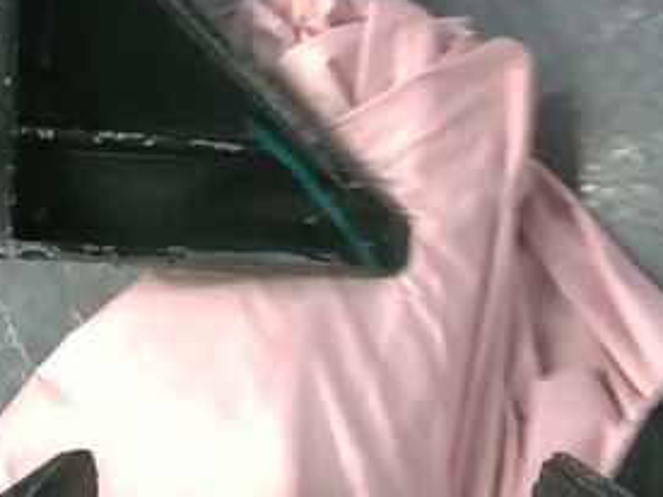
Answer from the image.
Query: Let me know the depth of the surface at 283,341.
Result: about 20 cm
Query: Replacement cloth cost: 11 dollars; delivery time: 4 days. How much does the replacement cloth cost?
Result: The replacement cloth costs 11 dollars.
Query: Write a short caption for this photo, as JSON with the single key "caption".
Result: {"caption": "A worn black tray-like object resting over crumpled pink fabric on a grey surface"}
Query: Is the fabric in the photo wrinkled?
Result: Yes, it is wrinkled
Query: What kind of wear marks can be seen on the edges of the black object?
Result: Pale scuffs and chipped patches
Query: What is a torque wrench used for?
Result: A torque wrench is used to tighten a nut or bolt to a specific torque.
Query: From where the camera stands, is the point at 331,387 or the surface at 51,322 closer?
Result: the point at 331,387
